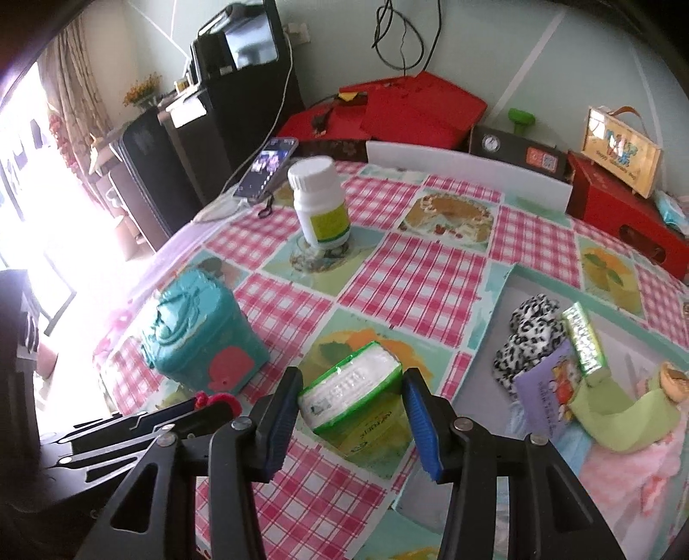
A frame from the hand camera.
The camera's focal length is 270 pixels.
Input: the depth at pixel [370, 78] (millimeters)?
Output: 567 millimeters
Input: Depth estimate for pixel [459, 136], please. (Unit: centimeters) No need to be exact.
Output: 37 centimeters
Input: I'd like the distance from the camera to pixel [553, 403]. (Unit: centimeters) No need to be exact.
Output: 12 centimeters
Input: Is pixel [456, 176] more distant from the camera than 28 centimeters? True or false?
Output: true
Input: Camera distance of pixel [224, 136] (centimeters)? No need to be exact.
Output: 55 centimeters
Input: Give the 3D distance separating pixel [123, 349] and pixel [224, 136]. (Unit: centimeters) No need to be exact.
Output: 59 centimeters
